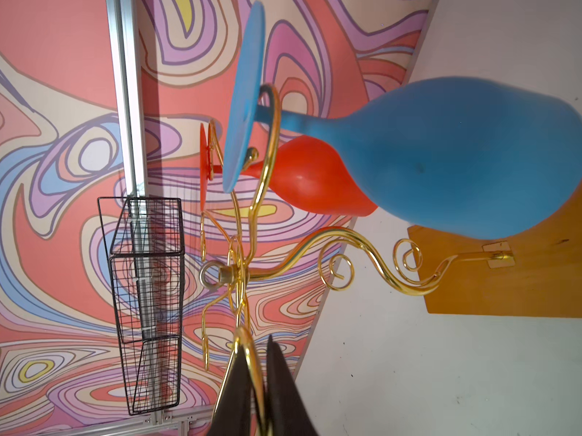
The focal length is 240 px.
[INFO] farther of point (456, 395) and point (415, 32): point (415, 32)
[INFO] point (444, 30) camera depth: 39.5 cm
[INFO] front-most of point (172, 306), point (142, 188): point (142, 188)
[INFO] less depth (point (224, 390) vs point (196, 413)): point (224, 390)
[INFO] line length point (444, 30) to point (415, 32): 6.9 cm
